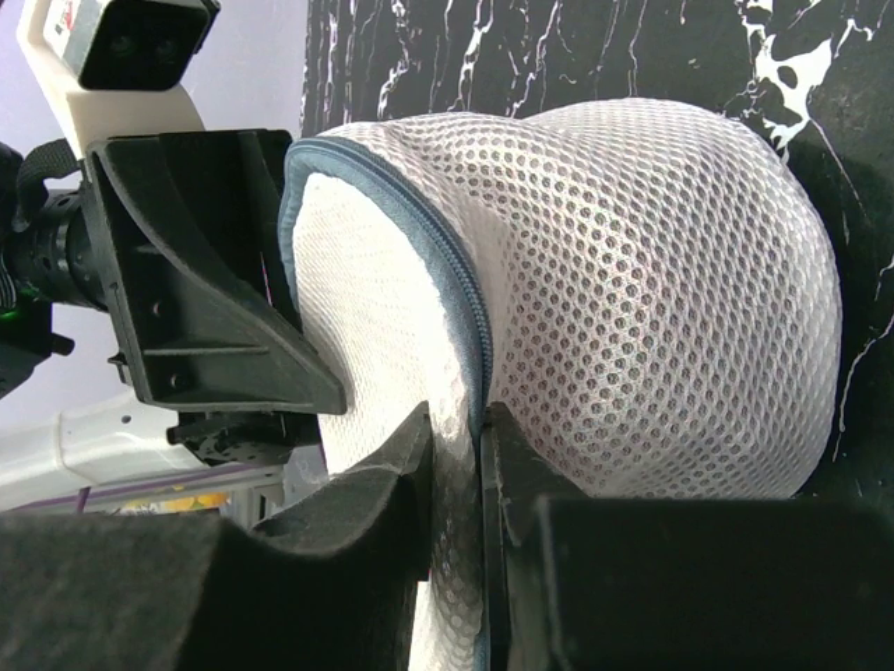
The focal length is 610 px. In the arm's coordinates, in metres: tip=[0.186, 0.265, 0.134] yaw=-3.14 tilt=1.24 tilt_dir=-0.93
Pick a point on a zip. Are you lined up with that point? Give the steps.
Zip: at (372, 164)
Where the gripper would land if it went straight down: (762, 389)
Gap right in the image ≈ 0.008 m (as if seen from straight overhead; perspective puts the point's pixel left of the landing spot)
Gap up in the image ≈ 0.056 m
Image right, in the arm's axes = (cos(yaw), sin(yaw)) = (cos(-3.14), sin(-3.14)) = (-1.000, -0.002)
Image up, in the arm's axes = (-sin(yaw), cos(yaw)) = (0.002, -1.000)
Move = gap right · image right + gap up · image up = 0.008 · (-1.000, -0.002) + 0.056 · (0.002, -1.000) = (-0.008, -0.056) m
Goal = tip + move = (0.186, 0.265) + (-0.008, -0.056) = (0.178, 0.209) m
Distance to move = √((-0.008)² + (-0.056)²) = 0.057 m
Lined up (within 0.02 m)? 0.057 ≥ 0.02, so no
